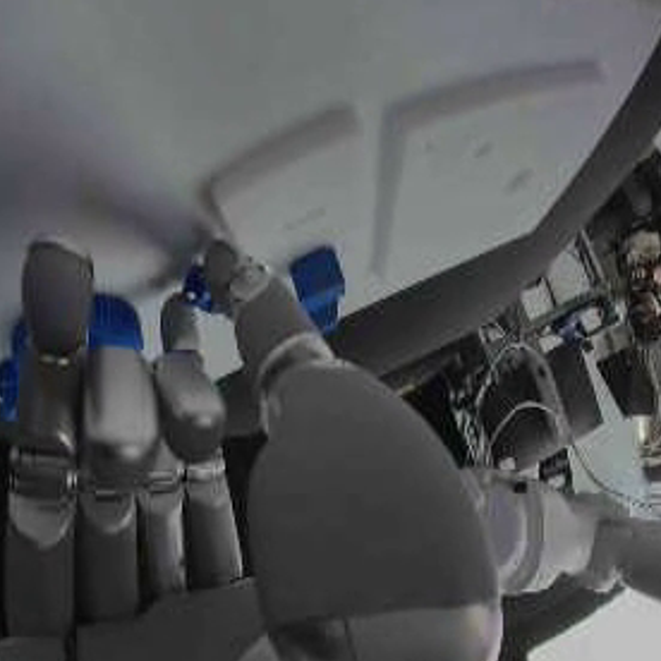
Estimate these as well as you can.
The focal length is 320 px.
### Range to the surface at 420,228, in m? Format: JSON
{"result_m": 0.179}

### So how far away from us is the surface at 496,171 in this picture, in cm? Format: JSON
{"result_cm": 15.5}

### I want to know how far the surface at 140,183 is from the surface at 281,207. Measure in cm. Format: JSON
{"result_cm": 5.1}

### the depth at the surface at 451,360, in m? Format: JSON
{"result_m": 1.529}

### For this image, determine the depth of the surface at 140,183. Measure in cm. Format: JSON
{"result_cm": 7.8}

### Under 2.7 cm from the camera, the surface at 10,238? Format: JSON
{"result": false}

